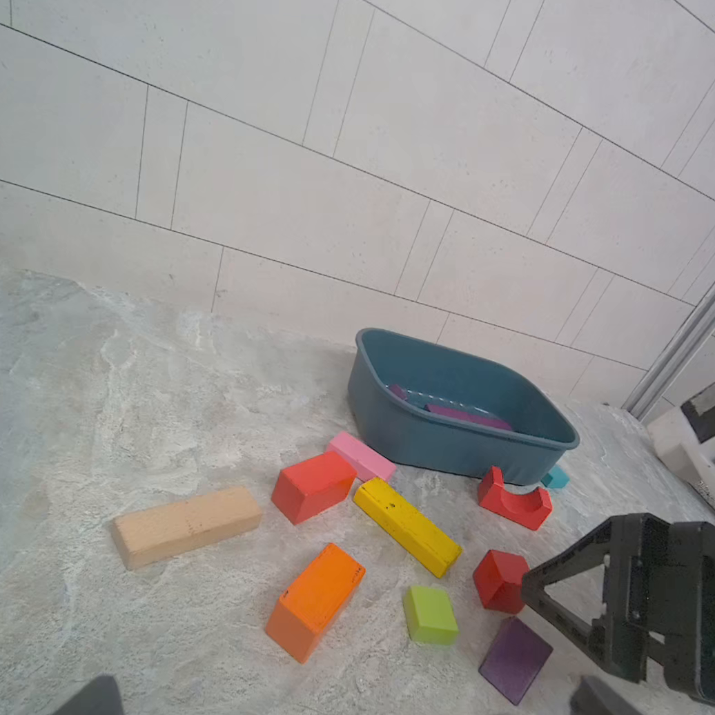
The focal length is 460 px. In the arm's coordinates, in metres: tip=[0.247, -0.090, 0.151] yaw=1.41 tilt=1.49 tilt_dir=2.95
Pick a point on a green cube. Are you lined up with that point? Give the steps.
Green cube: pixel (429, 615)
Spot straight below the gripper: below the picture
Offset right in the picture ≈ 0.108 m
Offset up in the picture ≈ 0.146 m
Picture right, in the arm's axes = (cos(yaw), sin(yaw)) = (cos(1.41), sin(1.41)) = (0.160, 0.987)
Picture up, in the arm's axes = (-sin(yaw), cos(yaw)) = (-0.987, 0.160)
Move = offset right · picture right + offset up · picture up = 0.108 · (0.160, 0.987) + 0.146 · (-0.987, 0.160) = (-0.127, 0.130) m
Goal = tip + move = (0.247, -0.090) + (-0.127, 0.130) = (0.120, 0.040) m
Length of the move = √((-0.127)² + 0.130²) = 0.182 m
Lined up (within 0.02 m)? 0.182 ≥ 0.02, so no
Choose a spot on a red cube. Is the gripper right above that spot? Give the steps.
Red cube: pixel (498, 577)
Spot straight below the gripper: below the picture
Offset right in the picture ≈ 0.168 m
Offset up in the picture ≈ 0.185 m
Picture right, in the arm's axes = (cos(yaw), sin(yaw)) = (cos(1.41), sin(1.41)) = (0.160, 0.987)
Picture up, in the arm's axes = (-sin(yaw), cos(yaw)) = (-0.987, 0.160)
Move = offset right · picture right + offset up · picture up = 0.168 · (0.160, 0.987) + 0.185 · (-0.987, 0.160) = (-0.156, 0.195) m
Goal = tip + move = (0.247, -0.090) + (-0.156, 0.195) = (0.091, 0.105) m
Length of the move = √((-0.156)² + 0.195²) = 0.250 m
Lined up (within 0.02 m)? 0.250 ≥ 0.02, so no
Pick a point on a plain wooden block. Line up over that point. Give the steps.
Plain wooden block: pixel (194, 522)
Spot straight below the gripper: below the picture
Offset right in the picture ≈ -0.057 m
Offset up in the picture ≈ 0.169 m
Picture right, in the arm's axes = (cos(yaw), sin(yaw)) = (cos(1.41), sin(1.41)) = (0.160, 0.987)
Picture up, in the arm's axes = (-sin(yaw), cos(yaw)) = (-0.987, 0.160)
Move = offset right · picture right + offset up · picture up = -0.057 · (0.160, 0.987) + 0.169 · (-0.987, 0.160) = (-0.176, -0.029) m
Goal = tip + move = (0.247, -0.090) + (-0.176, -0.029) = (0.071, -0.119) m
Length of the move = √((-0.176)² + (-0.029)²) = 0.178 m
Lined up before the move (within 0.02 m)? 0.178 ≥ 0.02, so no
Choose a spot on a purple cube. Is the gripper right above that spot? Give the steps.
Purple cube: pixel (516, 655)
Spot straight below the gripper: below the picture
Offset right in the picture ≈ 0.174 m
Offset up in the picture ≈ 0.137 m
Picture right, in the arm's axes = (cos(yaw), sin(yaw)) = (cos(1.41), sin(1.41)) = (0.160, 0.987)
Picture up, in the arm's axes = (-sin(yaw), cos(yaw)) = (-0.987, 0.160)
Move = offset right · picture right + offset up · picture up = 0.174 · (0.160, 0.987) + 0.137 · (-0.987, 0.160) = (-0.107, 0.194) m
Goal = tip + move = (0.247, -0.090) + (-0.107, 0.194) = (0.140, 0.104) m
Length of the move = √((-0.107)² + 0.194²) = 0.222 m
Lined up (within 0.02 m)? 0.222 ≥ 0.02, so no
